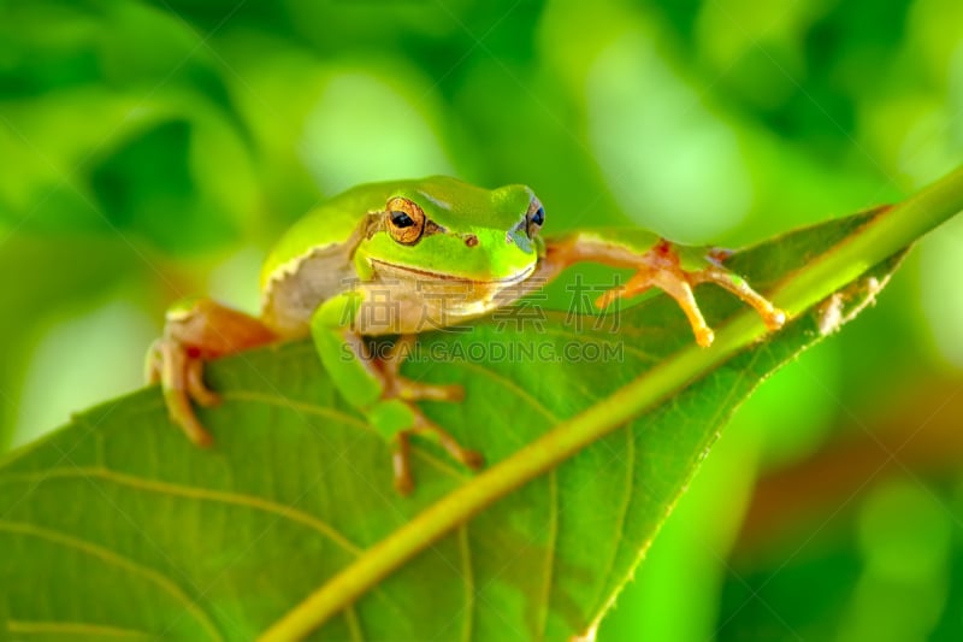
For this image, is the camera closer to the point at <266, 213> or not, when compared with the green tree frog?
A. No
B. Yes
A
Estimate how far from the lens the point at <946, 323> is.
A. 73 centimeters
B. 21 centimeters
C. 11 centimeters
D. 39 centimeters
C
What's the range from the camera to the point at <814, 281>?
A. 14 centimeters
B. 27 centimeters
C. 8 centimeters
C
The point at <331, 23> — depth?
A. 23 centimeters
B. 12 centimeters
B
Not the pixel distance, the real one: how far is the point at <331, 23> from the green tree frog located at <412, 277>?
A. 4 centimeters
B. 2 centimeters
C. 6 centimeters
A
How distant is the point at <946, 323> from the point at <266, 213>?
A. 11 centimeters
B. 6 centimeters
B
